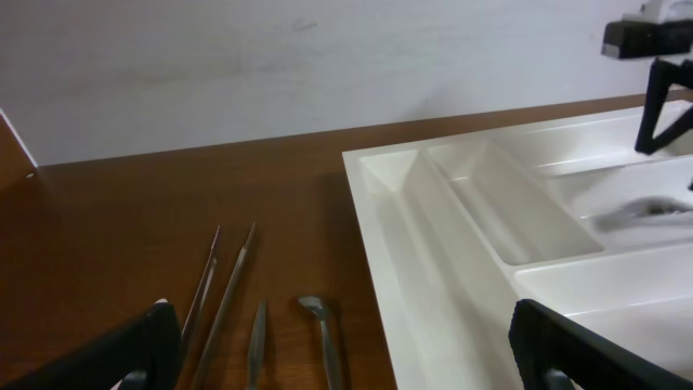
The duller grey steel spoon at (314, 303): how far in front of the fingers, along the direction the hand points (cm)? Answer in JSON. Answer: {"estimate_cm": 15.8}
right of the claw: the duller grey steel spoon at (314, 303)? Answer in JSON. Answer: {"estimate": false}
